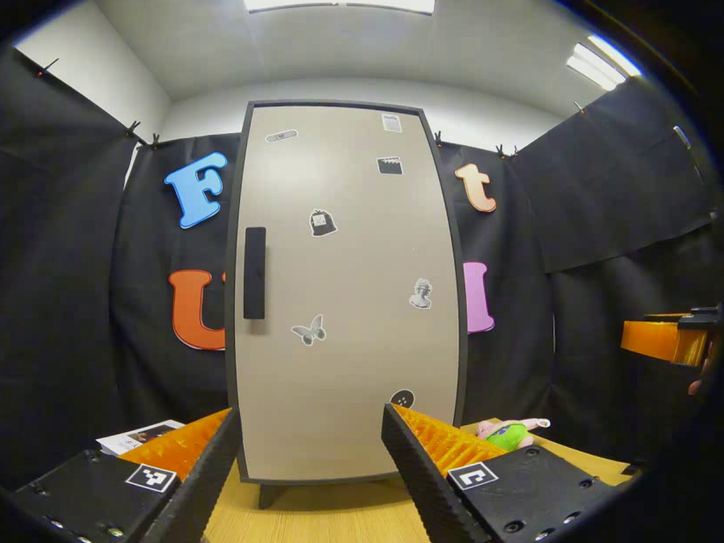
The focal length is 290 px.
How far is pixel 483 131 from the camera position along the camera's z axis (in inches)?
55.37

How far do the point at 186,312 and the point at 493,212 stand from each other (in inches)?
49.59

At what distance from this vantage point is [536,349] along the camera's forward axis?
95.9 cm

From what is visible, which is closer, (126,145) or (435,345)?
(435,345)

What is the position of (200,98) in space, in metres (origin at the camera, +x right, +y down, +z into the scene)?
(-1.226, -1.659, 1.604)

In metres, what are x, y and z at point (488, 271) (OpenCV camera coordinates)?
(0.508, -0.005, 1.046)

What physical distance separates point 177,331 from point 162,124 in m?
1.978

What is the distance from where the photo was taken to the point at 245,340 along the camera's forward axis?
1.196ft

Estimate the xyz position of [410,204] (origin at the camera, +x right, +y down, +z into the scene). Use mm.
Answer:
(84, -127, 460)

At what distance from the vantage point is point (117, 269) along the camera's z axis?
715 millimetres

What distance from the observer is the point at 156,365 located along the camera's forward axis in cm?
68.2

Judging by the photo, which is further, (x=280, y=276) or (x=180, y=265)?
(x=180, y=265)

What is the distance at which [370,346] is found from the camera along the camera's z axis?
0.399 metres

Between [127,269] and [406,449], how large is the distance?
3.415ft

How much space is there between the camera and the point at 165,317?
0.732 meters

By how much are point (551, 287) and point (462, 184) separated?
0.613 m

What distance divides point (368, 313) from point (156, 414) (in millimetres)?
873

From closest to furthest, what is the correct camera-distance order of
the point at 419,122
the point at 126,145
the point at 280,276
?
the point at 280,276
the point at 419,122
the point at 126,145

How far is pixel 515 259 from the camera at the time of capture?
1.075m

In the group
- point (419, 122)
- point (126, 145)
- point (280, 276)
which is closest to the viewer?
point (280, 276)

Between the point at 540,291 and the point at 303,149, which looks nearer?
the point at 303,149

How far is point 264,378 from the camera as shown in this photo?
1.172 feet

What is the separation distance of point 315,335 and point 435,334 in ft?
0.616
